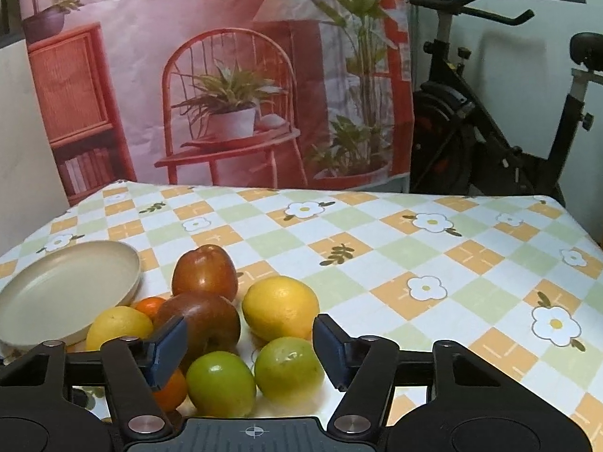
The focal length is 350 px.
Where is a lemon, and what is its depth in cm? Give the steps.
Position in the image: (280, 306)
Edges: (242, 310), (318, 305)
Span in the image = sqrt((318 - 242)^2 + (310 - 305)^2) = 76 px
Actual span ≈ 5.9 cm
Distance from the camera = focal length * actual span / span in the image = 350 * 5.9 / 76 = 27.2 cm
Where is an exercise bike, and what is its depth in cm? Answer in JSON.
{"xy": [460, 149], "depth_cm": 112.2}
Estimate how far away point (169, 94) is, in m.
0.89
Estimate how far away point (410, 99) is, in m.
1.16
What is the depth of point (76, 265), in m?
0.42
